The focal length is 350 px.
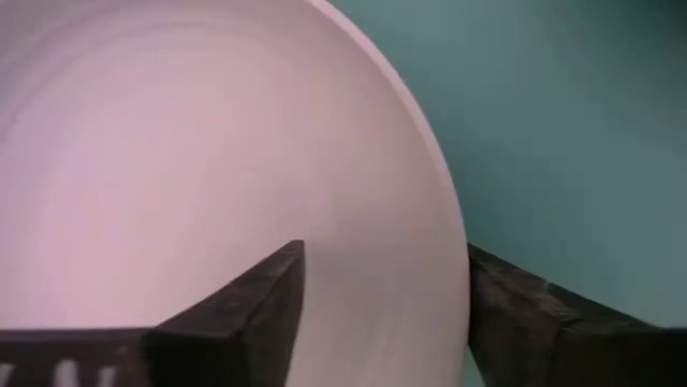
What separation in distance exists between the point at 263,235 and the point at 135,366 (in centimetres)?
7.9

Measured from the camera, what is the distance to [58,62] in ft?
0.396

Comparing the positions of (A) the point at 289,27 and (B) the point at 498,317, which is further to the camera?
(A) the point at 289,27

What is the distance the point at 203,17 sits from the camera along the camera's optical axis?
0.112 m

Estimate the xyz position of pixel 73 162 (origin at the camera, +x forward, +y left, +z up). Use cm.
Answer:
(12.4, 9.8, 1.2)

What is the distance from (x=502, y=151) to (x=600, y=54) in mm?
40

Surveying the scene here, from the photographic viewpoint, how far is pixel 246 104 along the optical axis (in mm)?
112

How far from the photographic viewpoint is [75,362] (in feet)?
0.115

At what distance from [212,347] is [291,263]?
0.039 meters

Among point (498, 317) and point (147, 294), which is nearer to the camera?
point (498, 317)

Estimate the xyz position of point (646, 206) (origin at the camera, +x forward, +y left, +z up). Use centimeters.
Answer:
(10.0, -8.7, -0.3)

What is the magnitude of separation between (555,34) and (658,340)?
9.5cm

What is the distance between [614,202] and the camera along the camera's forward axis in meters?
0.101

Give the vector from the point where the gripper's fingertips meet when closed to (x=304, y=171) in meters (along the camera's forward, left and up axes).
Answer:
(0.000, 0.023, 0.027)

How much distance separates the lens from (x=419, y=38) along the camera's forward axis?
0.110 meters

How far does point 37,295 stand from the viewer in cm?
12.5

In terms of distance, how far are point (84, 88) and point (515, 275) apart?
14.9cm

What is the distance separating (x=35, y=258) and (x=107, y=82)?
0.069 meters

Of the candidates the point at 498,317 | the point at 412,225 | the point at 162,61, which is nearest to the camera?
the point at 498,317

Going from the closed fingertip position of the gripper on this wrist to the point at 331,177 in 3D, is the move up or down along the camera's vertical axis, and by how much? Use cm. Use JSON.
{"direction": "up", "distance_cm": 2.5}

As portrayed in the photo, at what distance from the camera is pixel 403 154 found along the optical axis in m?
0.095

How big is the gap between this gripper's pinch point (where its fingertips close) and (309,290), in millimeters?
24

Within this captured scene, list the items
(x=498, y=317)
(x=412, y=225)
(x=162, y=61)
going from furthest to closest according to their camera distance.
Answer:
1. (x=162, y=61)
2. (x=412, y=225)
3. (x=498, y=317)

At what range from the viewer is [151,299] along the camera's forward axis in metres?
0.121

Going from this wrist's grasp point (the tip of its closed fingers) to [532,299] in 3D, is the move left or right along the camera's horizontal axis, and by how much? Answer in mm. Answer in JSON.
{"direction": "right", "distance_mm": 26}

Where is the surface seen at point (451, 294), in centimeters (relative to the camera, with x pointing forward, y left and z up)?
(8.8, -2.7, -2.5)
